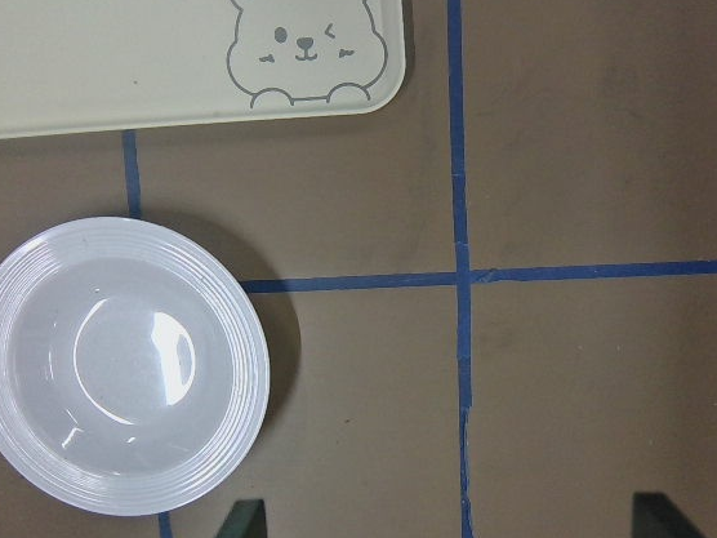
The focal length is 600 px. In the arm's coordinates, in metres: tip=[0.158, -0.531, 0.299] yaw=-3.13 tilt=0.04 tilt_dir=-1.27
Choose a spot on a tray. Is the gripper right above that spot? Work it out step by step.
Tray: pixel (84, 57)
Going straight down, the gripper lands at: (423, 340)
Offset right in the picture ≈ -0.240 m
Offset up in the picture ≈ 0.216 m
Picture right, in the arm's axes = (cos(yaw), sin(yaw)) = (cos(-3.13), sin(-3.13)) = (-1.000, -0.012)
Picture up, in the arm's axes = (-sin(yaw), cos(yaw)) = (0.012, -1.000)
Move = offset right * picture right + offset up * picture up = -0.240 * (-1.000, -0.012) + 0.216 * (0.012, -1.000) = (0.243, -0.213) m
Goal = tip + move = (0.158, -0.531) + (0.243, -0.213) = (0.401, -0.744) m
Distance to move = sqrt(0.243^2 + (-0.213)^2) = 0.323 m
Lined up (within 0.02 m)? 0.323 >= 0.02, so no
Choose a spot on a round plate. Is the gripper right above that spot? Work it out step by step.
Round plate: pixel (128, 360)
Going straight down, the gripper lands at: (423, 340)
Offset right in the picture ≈ -0.227 m
Offset up in the picture ≈ -0.009 m
Picture right, in the arm's axes = (cos(yaw), sin(yaw)) = (cos(-3.13), sin(-3.13)) = (-1.000, -0.012)
Picture up, in the arm's axes = (-sin(yaw), cos(yaw)) = (0.012, -1.000)
Move = offset right * picture right + offset up * picture up = -0.227 * (-1.000, -0.012) + (-0.009) * (0.012, -1.000) = (0.227, 0.012) m
Goal = tip + move = (0.158, -0.531) + (0.227, 0.012) = (0.385, -0.519) m
Distance to move = sqrt(0.227^2 + 0.012^2) = 0.227 m
Lined up (within 0.02 m)? 0.227 >= 0.02, so no
